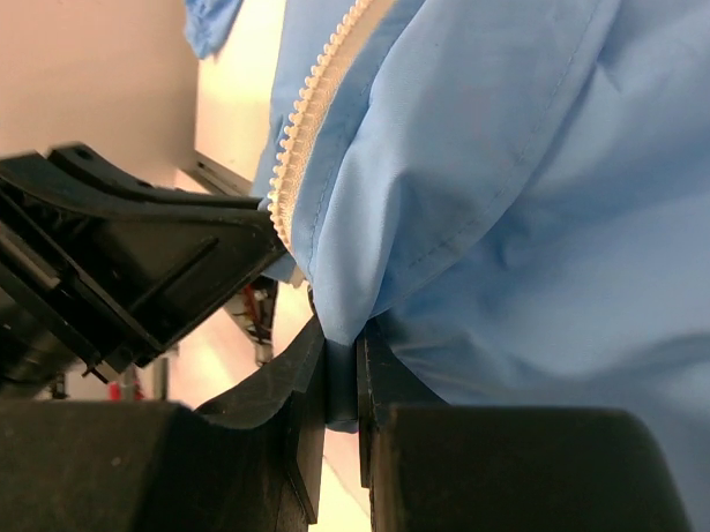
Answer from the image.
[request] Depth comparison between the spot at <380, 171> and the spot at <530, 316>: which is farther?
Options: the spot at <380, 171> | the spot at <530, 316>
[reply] the spot at <530, 316>
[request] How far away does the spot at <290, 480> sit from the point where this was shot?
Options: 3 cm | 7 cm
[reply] 7 cm
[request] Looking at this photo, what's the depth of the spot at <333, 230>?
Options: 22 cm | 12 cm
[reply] 12 cm
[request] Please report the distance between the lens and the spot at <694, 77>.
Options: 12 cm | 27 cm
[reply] 12 cm
